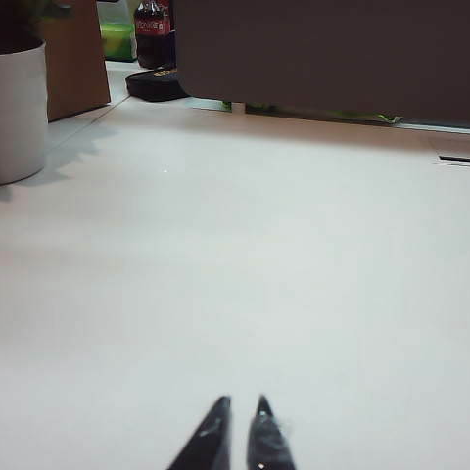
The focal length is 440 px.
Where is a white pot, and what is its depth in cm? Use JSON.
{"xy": [6, 83], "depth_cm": 43.3}
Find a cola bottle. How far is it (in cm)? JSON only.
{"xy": [152, 20], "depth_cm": 90.2}
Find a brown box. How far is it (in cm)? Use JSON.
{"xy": [75, 63], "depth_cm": 65.5}
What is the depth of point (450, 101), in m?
0.707
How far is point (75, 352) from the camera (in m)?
0.293
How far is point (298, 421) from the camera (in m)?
0.260
